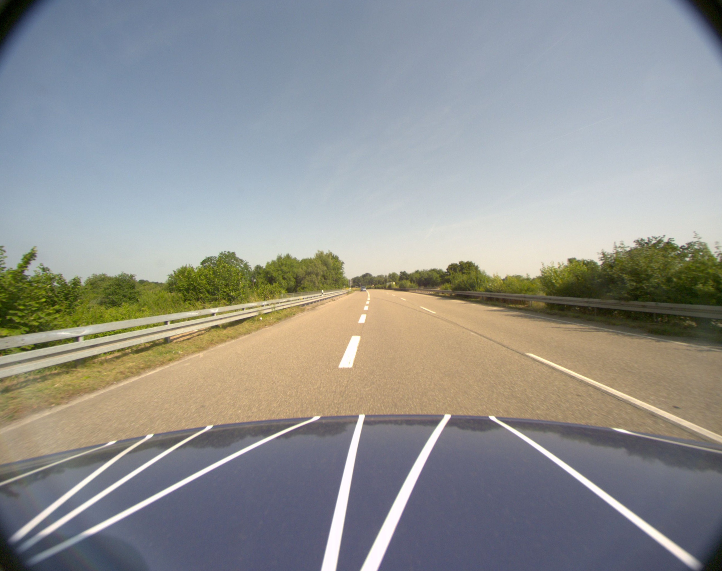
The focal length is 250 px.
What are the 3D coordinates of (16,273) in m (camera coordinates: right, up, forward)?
(-8.44, 0.37, 6.18)

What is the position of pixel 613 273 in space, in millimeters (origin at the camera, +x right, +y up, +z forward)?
(8369, 510, 8438)

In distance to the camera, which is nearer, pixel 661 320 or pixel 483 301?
pixel 661 320

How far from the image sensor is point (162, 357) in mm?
6210

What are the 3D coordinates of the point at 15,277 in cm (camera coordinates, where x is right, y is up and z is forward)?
(-775, 25, 567)

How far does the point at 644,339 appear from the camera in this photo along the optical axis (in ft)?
22.0

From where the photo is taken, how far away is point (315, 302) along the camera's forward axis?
24060 mm

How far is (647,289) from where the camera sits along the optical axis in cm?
752

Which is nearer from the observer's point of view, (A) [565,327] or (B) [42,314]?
(B) [42,314]

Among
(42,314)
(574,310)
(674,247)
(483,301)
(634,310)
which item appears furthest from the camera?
(674,247)

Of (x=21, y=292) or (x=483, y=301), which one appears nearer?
(x=21, y=292)

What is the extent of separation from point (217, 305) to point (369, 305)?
1169cm

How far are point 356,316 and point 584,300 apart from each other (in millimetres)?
9880

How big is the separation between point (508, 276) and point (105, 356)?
1908 centimetres

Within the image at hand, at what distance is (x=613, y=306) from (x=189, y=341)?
14.1 meters

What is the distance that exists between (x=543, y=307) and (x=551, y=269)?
85.9 inches

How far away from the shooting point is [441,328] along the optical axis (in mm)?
9554

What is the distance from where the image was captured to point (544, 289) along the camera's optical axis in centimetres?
1240

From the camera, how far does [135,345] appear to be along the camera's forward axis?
18.6ft

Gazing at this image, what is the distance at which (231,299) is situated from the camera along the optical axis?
1529 cm

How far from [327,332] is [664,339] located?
9.47 meters

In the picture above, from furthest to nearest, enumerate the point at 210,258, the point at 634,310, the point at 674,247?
the point at 210,258 > the point at 674,247 > the point at 634,310

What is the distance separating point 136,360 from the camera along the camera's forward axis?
19.5 ft
